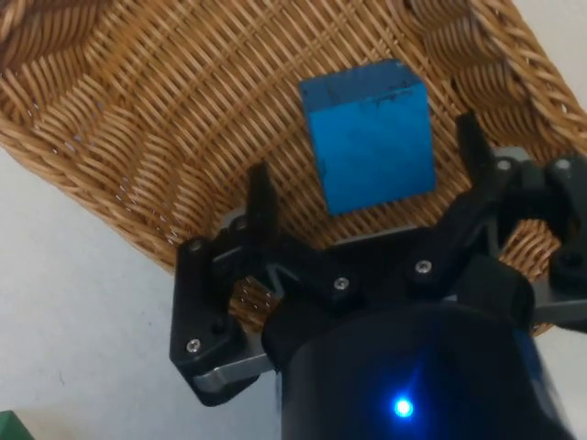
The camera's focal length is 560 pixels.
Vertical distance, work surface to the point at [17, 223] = 0.0 cm
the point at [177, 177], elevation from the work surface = 2.8 cm
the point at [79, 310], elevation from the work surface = 0.0 cm
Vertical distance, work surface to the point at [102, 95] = 1.8 cm
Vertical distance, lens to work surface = 28.6 cm
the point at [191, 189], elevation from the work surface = 2.8 cm
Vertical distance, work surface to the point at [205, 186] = 2.1 cm
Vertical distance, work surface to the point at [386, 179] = 7.1 cm
